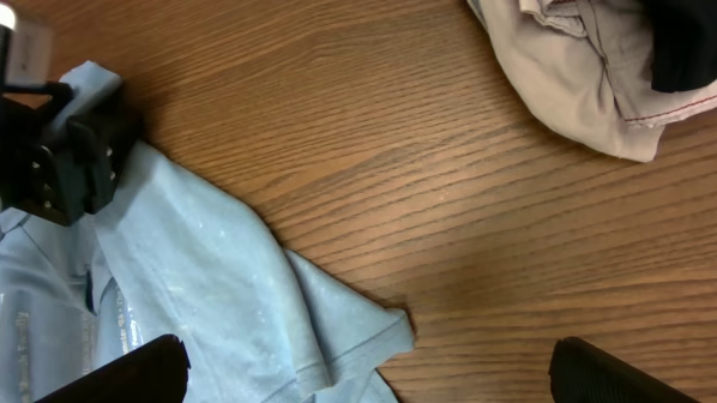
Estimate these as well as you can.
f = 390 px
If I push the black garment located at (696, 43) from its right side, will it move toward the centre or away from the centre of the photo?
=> toward the centre
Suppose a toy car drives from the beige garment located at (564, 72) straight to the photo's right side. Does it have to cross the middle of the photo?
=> no
